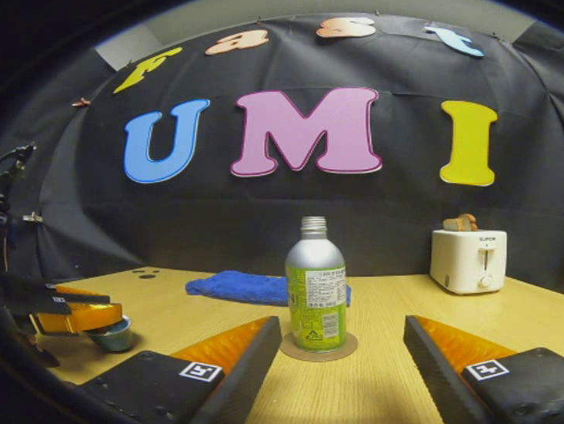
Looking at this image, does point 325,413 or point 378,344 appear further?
point 378,344

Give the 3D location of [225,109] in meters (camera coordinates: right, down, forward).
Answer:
(-0.170, -0.320, 0.618)

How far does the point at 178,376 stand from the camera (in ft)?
0.227

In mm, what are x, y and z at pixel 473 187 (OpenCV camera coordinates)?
(482, -84, 487)

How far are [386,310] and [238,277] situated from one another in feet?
1.147

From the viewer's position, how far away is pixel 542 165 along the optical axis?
1.326 ft

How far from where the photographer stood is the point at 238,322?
1.146ft

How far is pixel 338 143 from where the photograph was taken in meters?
0.561

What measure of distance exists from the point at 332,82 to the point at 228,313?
0.652 m

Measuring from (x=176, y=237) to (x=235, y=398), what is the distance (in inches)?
25.97

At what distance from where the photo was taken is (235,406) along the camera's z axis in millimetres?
65

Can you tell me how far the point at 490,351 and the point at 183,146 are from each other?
0.720m

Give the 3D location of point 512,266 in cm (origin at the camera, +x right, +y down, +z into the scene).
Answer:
(64.3, 16.6, 45.1)

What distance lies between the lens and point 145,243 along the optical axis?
66.9 cm

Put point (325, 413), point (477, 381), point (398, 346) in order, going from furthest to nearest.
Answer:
1. point (398, 346)
2. point (325, 413)
3. point (477, 381)

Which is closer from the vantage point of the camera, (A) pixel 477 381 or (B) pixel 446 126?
(A) pixel 477 381

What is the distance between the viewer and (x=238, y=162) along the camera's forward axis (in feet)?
1.995

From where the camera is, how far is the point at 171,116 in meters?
0.611

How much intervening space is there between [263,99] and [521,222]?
2.684ft

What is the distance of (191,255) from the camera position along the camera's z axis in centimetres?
66.4

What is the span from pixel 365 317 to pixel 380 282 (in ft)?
0.715

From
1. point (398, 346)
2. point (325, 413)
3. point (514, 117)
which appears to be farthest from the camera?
point (514, 117)

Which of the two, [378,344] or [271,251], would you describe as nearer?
[378,344]
